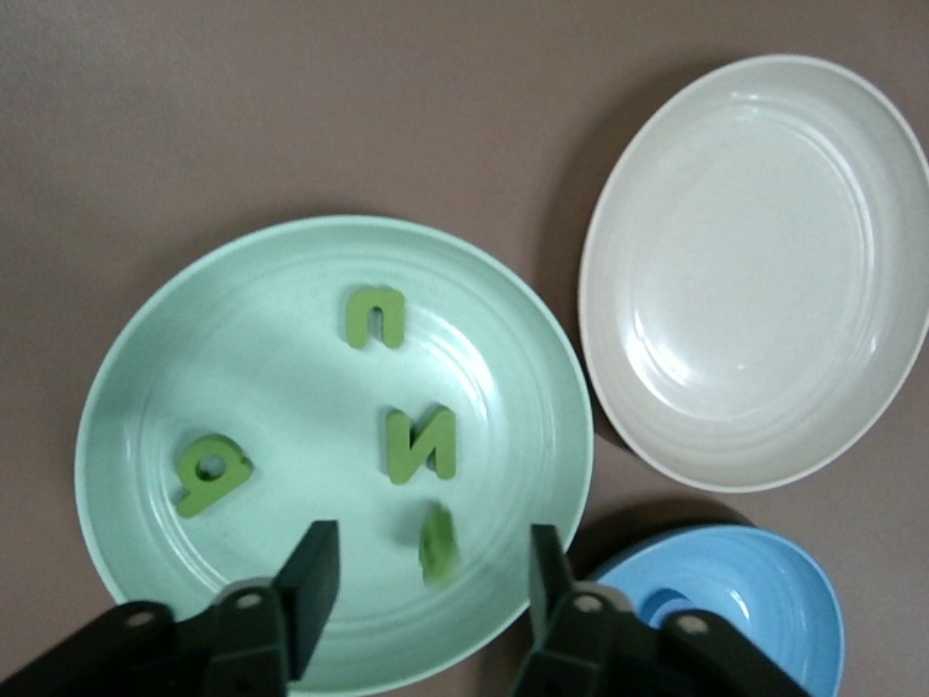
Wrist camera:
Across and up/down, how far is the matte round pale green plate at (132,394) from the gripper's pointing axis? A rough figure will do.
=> 11 cm left; 4 cm up
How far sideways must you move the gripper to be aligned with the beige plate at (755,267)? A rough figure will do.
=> 15 cm right
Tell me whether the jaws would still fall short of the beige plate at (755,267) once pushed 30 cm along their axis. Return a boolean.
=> False
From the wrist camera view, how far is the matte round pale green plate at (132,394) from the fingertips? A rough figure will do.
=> ~13 cm
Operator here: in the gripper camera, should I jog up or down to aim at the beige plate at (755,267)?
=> Up
